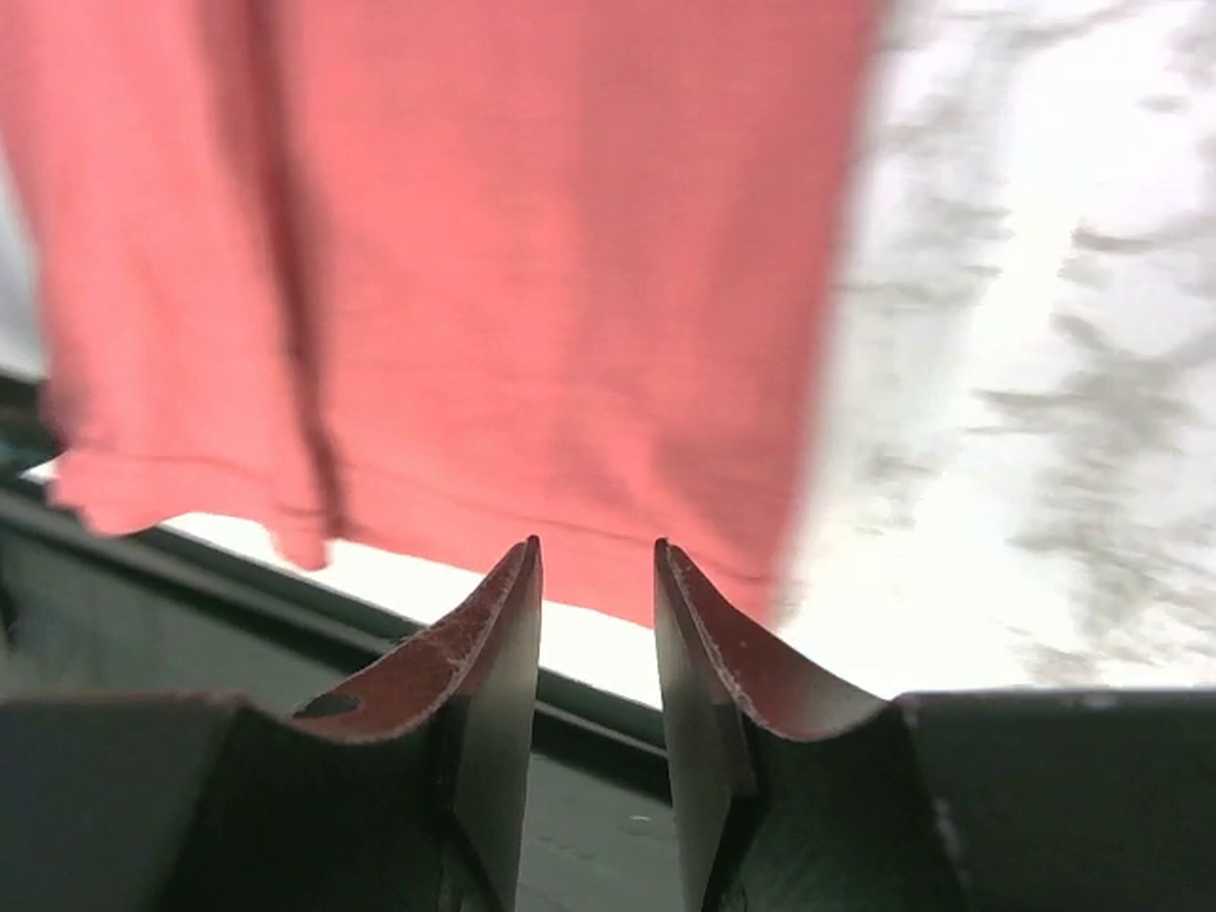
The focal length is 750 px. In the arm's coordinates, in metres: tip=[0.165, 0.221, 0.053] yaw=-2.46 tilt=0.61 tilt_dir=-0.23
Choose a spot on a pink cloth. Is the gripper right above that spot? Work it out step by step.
Pink cloth: pixel (428, 280)
Spot straight below the gripper: (664, 478)
Offset right in the image: about -0.064 m
Offset up in the image: about 0.045 m
Image right, in the arm's axes = (cos(yaw), sin(yaw)) = (cos(-2.46), sin(-2.46)) = (-0.777, -0.630)
Image up, in the arm's axes = (-sin(yaw), cos(yaw)) = (0.630, -0.777)
Move = offset right * image right + offset up * image up = -0.064 * (-0.777, -0.630) + 0.045 * (0.630, -0.777) = (0.078, 0.005) m
Goal = tip + move = (0.165, 0.221) + (0.078, 0.005) = (0.243, 0.226) m
Distance to move = sqrt(0.078^2 + 0.005^2) = 0.078 m
Lined up (within 0.02 m)? 0.078 >= 0.02, so no
